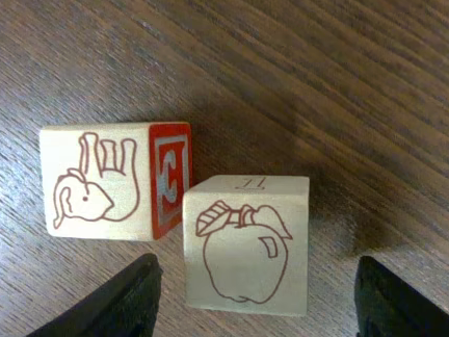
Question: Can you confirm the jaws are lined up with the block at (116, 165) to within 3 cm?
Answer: No

